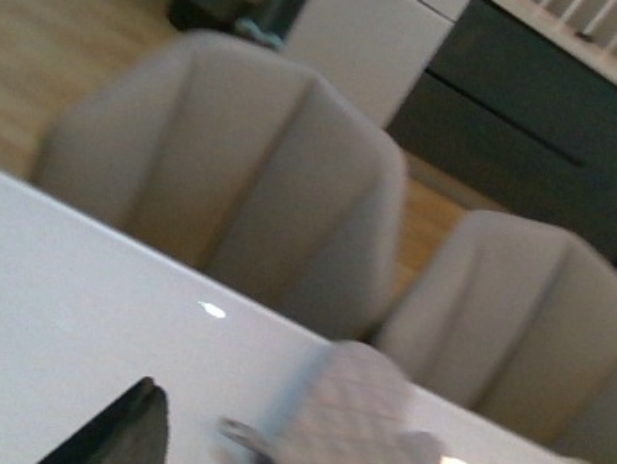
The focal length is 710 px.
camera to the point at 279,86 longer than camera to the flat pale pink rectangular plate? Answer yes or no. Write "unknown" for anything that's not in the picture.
unknown
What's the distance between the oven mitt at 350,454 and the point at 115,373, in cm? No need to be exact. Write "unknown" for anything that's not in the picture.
21 centimeters
